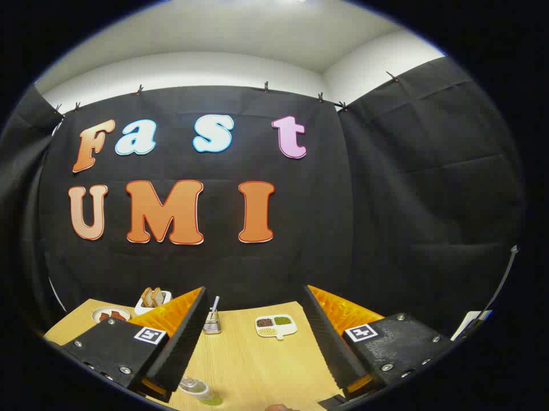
the depth at the divided dish at (275, 326)? A rough figure will do. -> Looking through the camera, the divided dish at (275, 326) is about 578 mm away.
Which of these is closer to the viewer: the small metal rack at (213, 325) or the surface at (295, 115)? -> Depth-wise, of the small metal rack at (213, 325) and the surface at (295, 115), the nearer is the small metal rack at (213, 325).
How far from the camera would you say the surface at (212, 103) is? A rough figure will do. -> Along the camera's viewing axis, the surface at (212, 103) is 834 mm out.
